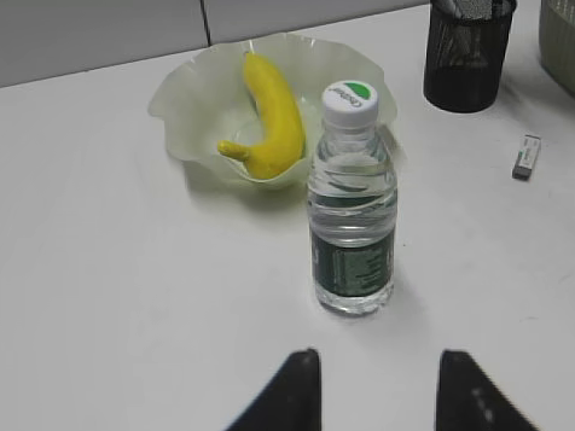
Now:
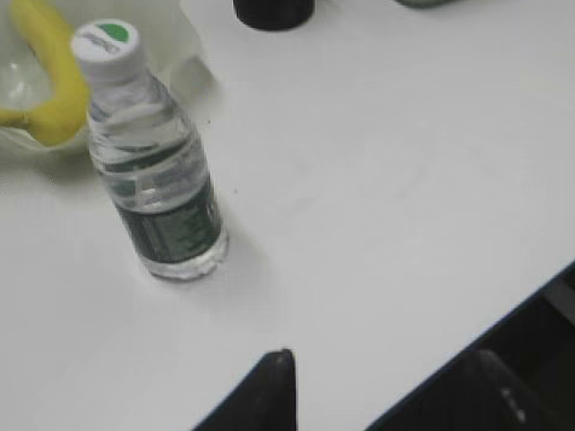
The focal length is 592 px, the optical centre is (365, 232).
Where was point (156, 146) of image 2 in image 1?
[364, 190]
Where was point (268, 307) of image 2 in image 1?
[420, 357]
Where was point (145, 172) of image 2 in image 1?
[348, 210]
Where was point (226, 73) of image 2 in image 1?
[409, 142]
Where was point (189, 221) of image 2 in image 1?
[371, 261]
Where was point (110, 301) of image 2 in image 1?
[282, 320]
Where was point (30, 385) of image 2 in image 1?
[206, 379]
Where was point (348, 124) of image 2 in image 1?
[516, 204]
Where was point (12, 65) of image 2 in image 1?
[232, 111]
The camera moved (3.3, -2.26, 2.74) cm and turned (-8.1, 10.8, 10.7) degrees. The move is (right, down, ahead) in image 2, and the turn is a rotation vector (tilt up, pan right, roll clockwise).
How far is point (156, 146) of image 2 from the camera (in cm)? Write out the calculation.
Match in image 1: (364, 190)
Lens distortion: small
Corrected for the turn = (364, 190) rotated by (8.1, -10.8, -10.7) degrees = (234, 115)
Parallax in x = 234 - 156 = 78 px
Pixels from centre = 234 - 365 = -131 px
Depth = (focal length * move right - pixels from centre * move ahead) / parallax = (592 * 3.3 - (-131) * 2.74) / 78 = (1953.6 - (-358.94)) / 78 = 2312.54 / 78 = 29.6 cm
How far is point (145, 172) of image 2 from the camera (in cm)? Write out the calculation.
Match in image 1: (348, 210)
Lens distortion: small
Corrected for the turn = (348, 210) rotated by (8.1, -10.8, -10.7) degrees = (222, 138)
Parallax in x = 222 - 145 = 77 px
Pixels from centre = 222 - 365 = -143 px
Depth = (focal length * move right - pixels from centre * move ahead) / parallax = (592 * 3.3 - (-143) * 2.74) / 77 = (1953.6 - (-391.82)) / 77 = 2345.42 / 77 = 30.5 cm
